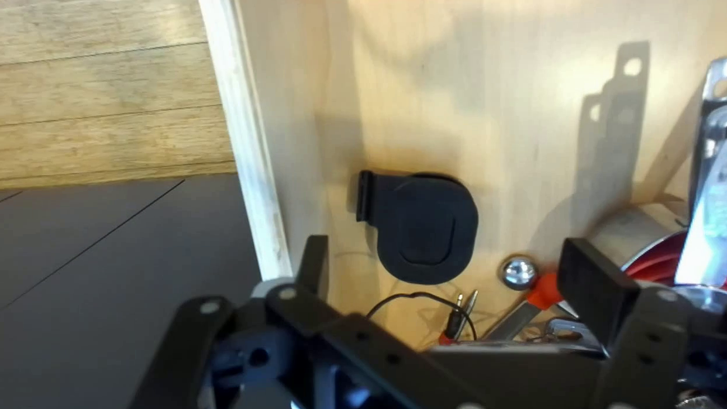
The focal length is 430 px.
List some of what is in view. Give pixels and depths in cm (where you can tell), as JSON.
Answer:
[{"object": "side wall", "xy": [296, 112], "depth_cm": 19.2}, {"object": "thin black wire", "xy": [421, 294]}]

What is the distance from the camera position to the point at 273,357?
115mm

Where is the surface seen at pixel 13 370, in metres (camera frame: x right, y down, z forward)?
(-0.361, 0.171, 0.442)

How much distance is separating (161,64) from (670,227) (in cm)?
110.9

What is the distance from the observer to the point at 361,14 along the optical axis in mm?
208

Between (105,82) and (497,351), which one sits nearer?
(497,351)

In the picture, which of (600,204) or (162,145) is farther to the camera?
(162,145)

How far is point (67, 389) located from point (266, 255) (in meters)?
0.369

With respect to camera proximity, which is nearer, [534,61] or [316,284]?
[316,284]

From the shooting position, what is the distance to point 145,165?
1147mm

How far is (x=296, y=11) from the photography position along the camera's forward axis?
7.87 inches

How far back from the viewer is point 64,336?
1.589 ft

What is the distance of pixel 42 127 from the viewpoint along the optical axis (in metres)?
1.138

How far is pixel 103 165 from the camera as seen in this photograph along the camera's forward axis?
1.158 metres

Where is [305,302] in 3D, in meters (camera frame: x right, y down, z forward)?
(-0.015, 0.025, 0.110)

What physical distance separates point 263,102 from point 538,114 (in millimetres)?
144

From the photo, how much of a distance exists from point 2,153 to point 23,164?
0.203 ft

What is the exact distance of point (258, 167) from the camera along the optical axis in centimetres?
15.1
